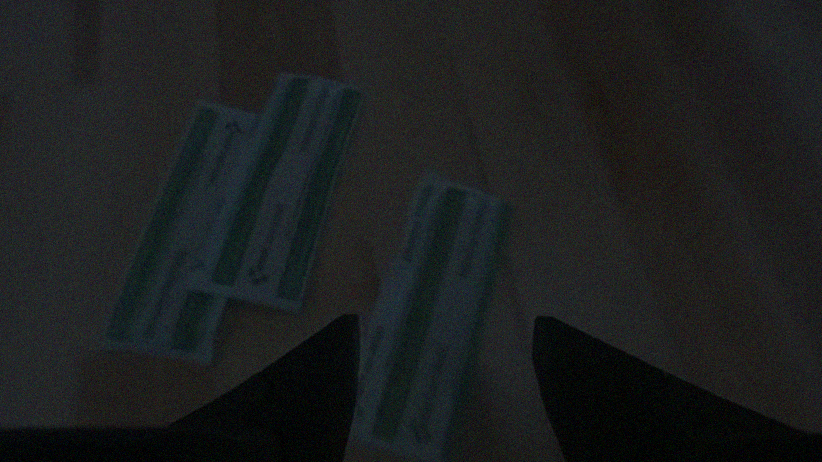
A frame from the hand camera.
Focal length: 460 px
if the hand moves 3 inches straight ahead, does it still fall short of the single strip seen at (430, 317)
No.

